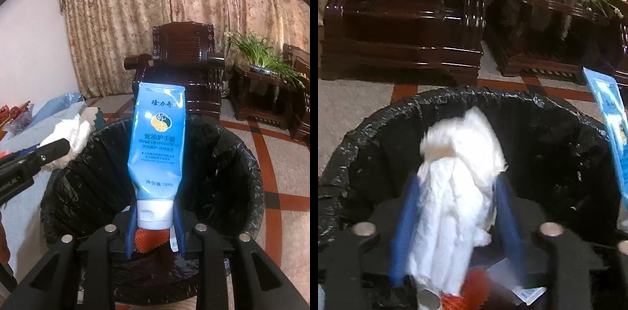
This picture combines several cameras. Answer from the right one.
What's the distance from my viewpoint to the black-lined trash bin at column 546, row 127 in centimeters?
33.1

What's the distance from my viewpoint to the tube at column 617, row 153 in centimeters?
14.8

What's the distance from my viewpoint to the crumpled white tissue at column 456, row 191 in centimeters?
11.7

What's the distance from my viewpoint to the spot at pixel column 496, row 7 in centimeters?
158.1

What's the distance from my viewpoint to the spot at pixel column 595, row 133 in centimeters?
30.7

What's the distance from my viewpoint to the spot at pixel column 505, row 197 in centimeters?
10.6

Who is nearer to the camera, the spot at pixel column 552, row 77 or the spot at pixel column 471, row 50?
spot at pixel column 471, row 50

